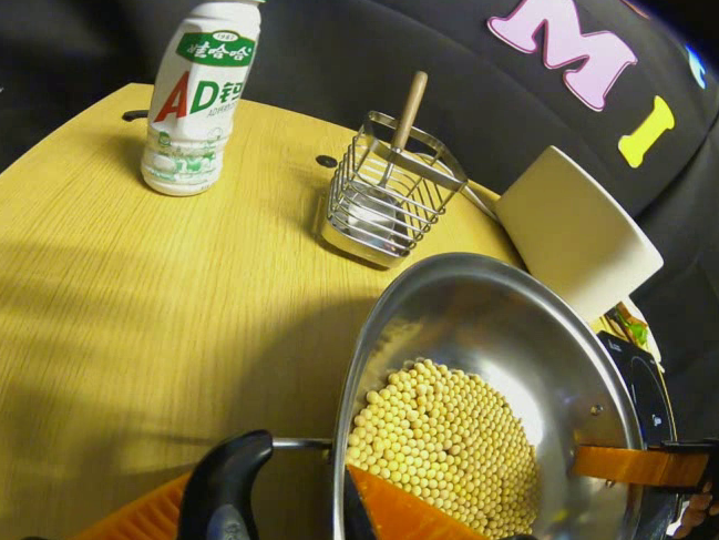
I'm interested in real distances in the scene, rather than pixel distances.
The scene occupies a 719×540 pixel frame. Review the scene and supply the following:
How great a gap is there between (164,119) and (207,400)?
0.20m

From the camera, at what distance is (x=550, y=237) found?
16.87 inches

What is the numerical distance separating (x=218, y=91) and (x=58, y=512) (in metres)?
0.27

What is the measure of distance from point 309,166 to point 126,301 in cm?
26.2

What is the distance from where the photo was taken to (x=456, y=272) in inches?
8.57

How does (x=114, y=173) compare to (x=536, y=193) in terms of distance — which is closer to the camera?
(x=114, y=173)

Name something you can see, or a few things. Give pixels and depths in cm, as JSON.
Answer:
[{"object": "black handle", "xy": [225, 536], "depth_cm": 6.6}]

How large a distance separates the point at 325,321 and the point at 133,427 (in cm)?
13.6

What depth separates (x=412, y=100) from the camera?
11.12 inches

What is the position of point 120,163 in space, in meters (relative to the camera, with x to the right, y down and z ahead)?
(-0.191, -0.111, 0.240)

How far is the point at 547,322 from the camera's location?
0.25 metres

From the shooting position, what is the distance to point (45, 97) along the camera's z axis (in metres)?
0.34

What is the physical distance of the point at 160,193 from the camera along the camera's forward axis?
23.6 centimetres

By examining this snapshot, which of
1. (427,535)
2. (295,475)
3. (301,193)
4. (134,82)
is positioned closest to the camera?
(427,535)

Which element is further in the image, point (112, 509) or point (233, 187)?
point (233, 187)

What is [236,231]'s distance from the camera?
24.5cm

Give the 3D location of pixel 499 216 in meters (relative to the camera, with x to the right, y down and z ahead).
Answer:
(0.221, -0.100, 0.529)

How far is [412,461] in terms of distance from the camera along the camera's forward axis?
17.5 cm
